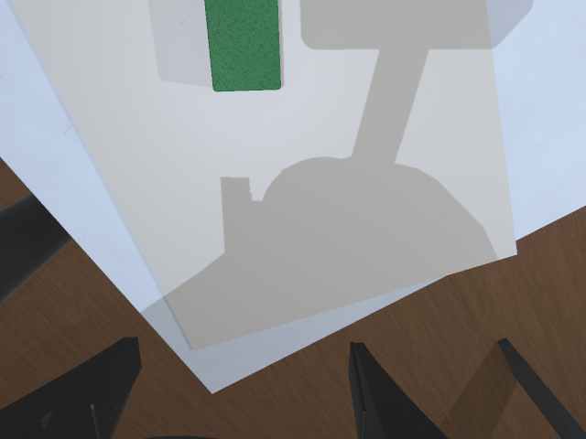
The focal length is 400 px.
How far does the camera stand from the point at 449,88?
0.38m

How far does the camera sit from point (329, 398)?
1.55 metres

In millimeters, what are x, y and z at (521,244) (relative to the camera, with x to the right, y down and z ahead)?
(760, 84, 1335)

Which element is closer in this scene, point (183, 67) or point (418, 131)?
point (183, 67)

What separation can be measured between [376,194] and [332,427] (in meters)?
1.47

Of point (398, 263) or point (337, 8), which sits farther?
point (398, 263)

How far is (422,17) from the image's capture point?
354 mm

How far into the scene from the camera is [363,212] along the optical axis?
42.0cm

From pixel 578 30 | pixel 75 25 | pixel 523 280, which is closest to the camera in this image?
pixel 75 25

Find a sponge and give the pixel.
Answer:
(244, 44)

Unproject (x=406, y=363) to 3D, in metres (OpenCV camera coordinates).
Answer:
(0.423, 0.539, 1.500)

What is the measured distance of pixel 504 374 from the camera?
5.059 feet

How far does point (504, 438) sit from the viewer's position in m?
1.67

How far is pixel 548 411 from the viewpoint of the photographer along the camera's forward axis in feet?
4.12

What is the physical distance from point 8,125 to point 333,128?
305mm

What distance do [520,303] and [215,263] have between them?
4.438ft

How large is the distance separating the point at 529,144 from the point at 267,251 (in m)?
0.29

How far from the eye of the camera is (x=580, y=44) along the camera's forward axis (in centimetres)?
37.1
